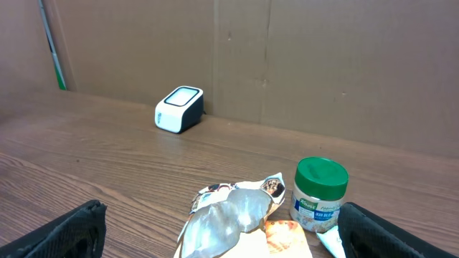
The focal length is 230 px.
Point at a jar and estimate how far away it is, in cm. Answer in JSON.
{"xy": [320, 175], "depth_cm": 29.7}
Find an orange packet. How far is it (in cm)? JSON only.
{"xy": [285, 237], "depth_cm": 27.7}
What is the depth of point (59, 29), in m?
0.891
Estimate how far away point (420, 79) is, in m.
0.477
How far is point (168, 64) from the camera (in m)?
0.712
